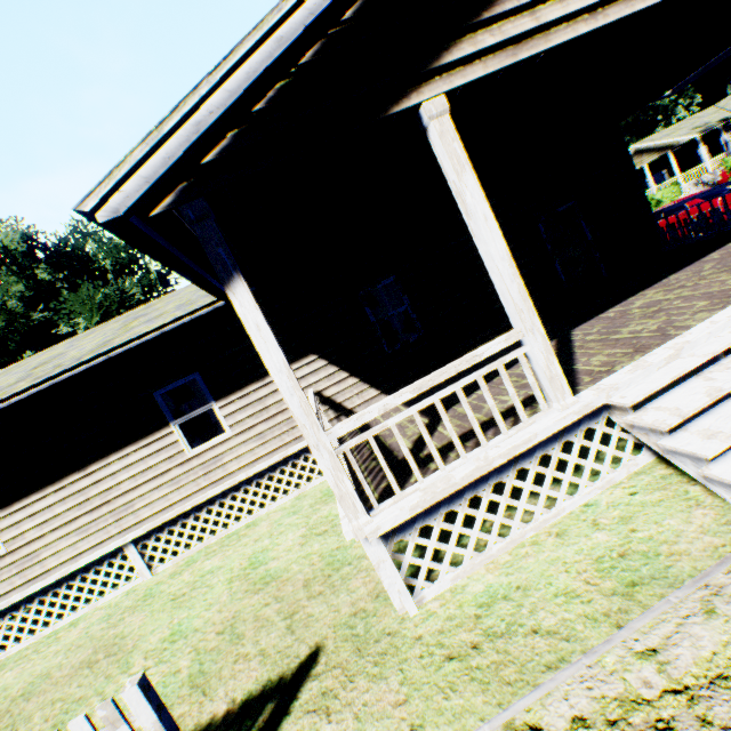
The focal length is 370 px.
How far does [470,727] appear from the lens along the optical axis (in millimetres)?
2570

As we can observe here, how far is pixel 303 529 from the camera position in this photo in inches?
264

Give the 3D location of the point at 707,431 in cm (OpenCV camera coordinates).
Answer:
(311, 60, 333)

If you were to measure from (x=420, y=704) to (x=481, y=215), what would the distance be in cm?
432

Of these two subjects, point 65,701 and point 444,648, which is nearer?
point 444,648

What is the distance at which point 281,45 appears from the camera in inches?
112

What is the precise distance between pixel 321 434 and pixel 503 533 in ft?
8.09

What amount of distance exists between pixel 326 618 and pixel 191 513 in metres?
5.24

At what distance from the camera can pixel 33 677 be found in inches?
246

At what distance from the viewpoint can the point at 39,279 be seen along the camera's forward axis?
35312mm

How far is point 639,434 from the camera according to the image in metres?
3.81

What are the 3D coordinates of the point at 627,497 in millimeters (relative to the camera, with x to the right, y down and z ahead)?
(2751, 1385, 3836)

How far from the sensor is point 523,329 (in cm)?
383

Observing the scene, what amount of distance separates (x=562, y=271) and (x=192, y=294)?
9.58m

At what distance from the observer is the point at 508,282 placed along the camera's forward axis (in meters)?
3.76

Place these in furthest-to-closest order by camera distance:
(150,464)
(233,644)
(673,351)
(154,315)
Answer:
(154,315), (150,464), (233,644), (673,351)

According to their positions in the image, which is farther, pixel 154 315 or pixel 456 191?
pixel 154 315

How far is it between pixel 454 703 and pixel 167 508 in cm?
729

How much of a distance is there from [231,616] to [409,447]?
3.49 meters

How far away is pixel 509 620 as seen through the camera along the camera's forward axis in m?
3.17

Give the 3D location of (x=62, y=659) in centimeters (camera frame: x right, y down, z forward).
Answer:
(-529, 513, 638)

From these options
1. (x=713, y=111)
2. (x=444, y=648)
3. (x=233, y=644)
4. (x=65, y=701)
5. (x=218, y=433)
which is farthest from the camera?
(x=713, y=111)

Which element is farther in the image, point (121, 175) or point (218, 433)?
point (218, 433)
